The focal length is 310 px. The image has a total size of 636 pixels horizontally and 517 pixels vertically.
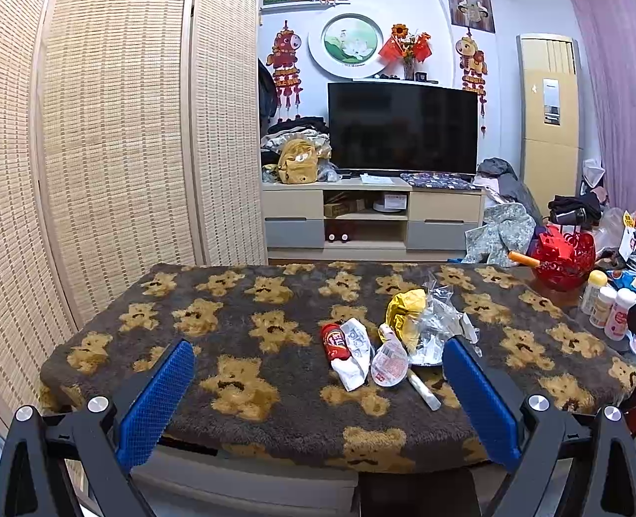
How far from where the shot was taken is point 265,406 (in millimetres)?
378

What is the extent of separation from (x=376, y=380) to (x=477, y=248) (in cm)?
157.2

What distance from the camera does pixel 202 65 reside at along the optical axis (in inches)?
31.51

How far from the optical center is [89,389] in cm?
36.0

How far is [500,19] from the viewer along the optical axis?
1549mm

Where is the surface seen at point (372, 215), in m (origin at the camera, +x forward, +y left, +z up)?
(1.820, -0.330, 0.261)

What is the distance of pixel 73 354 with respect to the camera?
42.7 cm

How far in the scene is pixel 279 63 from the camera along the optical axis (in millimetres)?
1937

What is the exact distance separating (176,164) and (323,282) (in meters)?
0.567

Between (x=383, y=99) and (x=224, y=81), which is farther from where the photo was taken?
(x=383, y=99)

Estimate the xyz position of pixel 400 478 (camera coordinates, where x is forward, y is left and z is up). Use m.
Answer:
(0.390, -0.132, -0.357)

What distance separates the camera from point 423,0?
1610mm

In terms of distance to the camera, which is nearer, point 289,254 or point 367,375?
point 367,375

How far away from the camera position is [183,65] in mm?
727

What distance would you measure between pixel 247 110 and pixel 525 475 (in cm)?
132.7

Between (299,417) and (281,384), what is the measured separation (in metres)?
0.069

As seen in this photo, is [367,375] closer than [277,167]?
Yes

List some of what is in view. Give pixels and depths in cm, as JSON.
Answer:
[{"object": "white crumpled wrapper", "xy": [356, 356], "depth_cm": 43.8}, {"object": "red wrapper", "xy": [335, 342], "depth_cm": 47.1}, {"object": "folding screen", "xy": [72, 132], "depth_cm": 54.5}, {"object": "bear-patterned blanket", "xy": [241, 325], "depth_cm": 56.2}, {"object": "yellow wrapper", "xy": [403, 311], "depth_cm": 47.3}, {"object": "white stick", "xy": [423, 390], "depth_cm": 37.9}]
